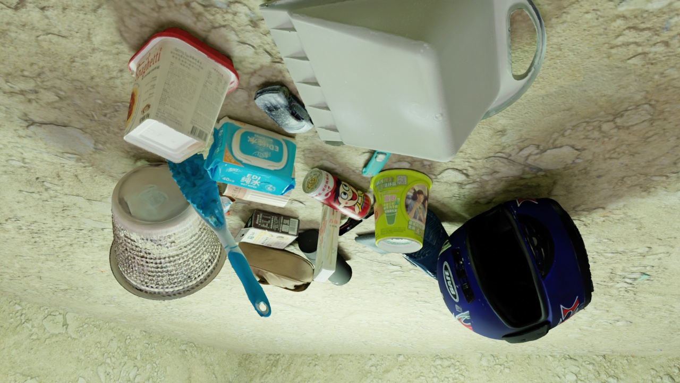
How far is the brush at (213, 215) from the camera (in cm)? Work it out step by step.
Edge pixels: (184, 160), (265, 316)
True size across the view ≈ 28.4 cm
Size in pixels = √((265 - 184)² + (316 - 160)²) = 176 px
Focal length ≈ 490 px
Distance = focal length × true size / size in pixels = 490 × 28.4 / 176 = 79.1 cm
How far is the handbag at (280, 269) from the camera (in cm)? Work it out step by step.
Edge pixels: (239, 247), (312, 265)
True size across the view ≈ 18.7 cm
Size in pixels = √((312 - 239)² + (265 - 247)²) = 75 px
Distance = focal length × true size / size in pixels = 490 × 18.7 / 75 = 122.2 cm
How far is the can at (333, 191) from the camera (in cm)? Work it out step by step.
Edge pixels: (305, 176), (369, 212)
True size across the view ≈ 13.4 cm
Size in pixels = √((369 - 305)² + (212 - 176)²) = 73 px
Distance = focal length × true size / size in pixels = 490 × 13.4 / 73 = 89.9 cm
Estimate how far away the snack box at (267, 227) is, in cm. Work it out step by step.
Edge pixels: (241, 228), (297, 237)
True size across the view ≈ 12.5 cm
Size in pixels = √((297 - 241)² + (237 - 228)²) = 57 px
Distance = focal length × true size / size in pixels = 490 × 12.5 / 57 = 107.5 cm
